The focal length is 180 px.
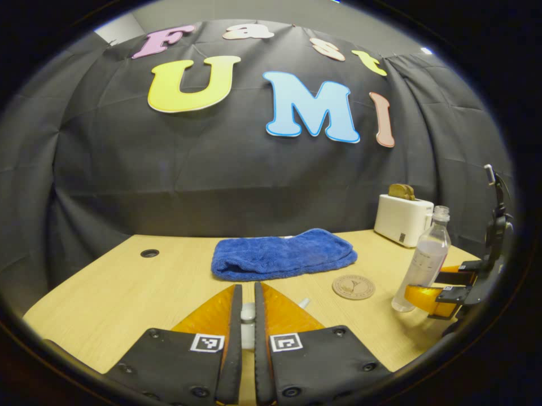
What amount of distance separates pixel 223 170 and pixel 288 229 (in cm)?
33.6

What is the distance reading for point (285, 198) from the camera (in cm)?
63.3

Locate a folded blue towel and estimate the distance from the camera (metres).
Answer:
(283, 255), 0.427 metres

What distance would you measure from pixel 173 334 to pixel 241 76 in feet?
2.548

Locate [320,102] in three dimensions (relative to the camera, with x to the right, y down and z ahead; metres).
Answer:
(0.209, -0.446, 0.595)

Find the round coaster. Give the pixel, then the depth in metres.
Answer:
(354,287), 0.321 metres

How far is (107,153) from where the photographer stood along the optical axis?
0.421 meters

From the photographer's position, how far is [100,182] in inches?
17.01

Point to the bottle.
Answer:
(424, 256)

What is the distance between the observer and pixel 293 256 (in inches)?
16.74

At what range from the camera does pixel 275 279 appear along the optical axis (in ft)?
1.223

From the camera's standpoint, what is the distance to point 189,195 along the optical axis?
0.553 m

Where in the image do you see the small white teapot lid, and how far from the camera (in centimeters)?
(248, 313), 9.1 centimeters

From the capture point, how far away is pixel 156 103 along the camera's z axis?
1.451 ft

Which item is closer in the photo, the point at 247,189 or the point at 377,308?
the point at 377,308

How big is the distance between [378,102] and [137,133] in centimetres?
106.6

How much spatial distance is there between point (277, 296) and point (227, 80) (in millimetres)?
711

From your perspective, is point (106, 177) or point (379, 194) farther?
point (379, 194)

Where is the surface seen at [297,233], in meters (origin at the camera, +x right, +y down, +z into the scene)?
(0.104, 0.132, 0.675)

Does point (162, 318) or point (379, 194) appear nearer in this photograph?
point (162, 318)

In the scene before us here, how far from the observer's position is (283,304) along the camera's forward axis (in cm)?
10.4
